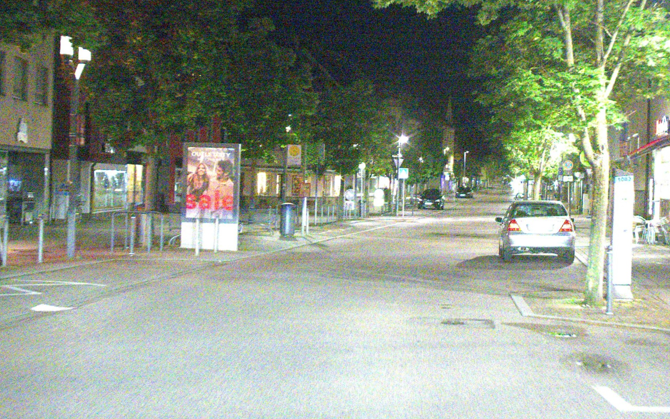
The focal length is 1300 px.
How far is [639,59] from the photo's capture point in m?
18.5

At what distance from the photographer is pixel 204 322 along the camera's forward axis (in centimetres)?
1494

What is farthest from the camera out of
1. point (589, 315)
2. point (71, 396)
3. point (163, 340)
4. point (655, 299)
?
point (655, 299)

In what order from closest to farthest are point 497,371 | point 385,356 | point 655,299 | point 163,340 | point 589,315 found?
1. point 497,371
2. point 385,356
3. point 163,340
4. point 589,315
5. point 655,299

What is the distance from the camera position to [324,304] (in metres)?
17.7

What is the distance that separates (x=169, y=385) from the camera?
10.0m

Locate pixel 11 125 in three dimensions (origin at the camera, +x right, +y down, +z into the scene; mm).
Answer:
(-9947, -2564, 39855)

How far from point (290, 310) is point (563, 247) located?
550 inches

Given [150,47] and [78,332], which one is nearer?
[78,332]

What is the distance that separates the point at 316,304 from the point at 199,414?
29.2 ft

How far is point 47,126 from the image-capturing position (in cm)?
4423

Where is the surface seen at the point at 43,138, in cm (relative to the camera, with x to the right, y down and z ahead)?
(-987, -237, 4382)

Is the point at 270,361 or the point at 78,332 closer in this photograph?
the point at 270,361

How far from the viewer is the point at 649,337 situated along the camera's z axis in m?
14.6

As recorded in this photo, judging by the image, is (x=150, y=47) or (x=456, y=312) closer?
(x=456, y=312)

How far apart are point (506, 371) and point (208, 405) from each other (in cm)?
330

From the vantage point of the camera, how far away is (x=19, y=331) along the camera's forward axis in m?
13.6

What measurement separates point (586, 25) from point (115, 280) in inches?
336

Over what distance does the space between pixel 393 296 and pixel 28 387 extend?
10.0 meters

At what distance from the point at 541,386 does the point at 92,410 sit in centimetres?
378

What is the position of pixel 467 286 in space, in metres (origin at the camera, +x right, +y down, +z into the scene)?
(2.20, 1.28, 21.55)

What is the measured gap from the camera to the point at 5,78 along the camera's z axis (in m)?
40.0

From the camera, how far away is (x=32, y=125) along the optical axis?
42.2 meters
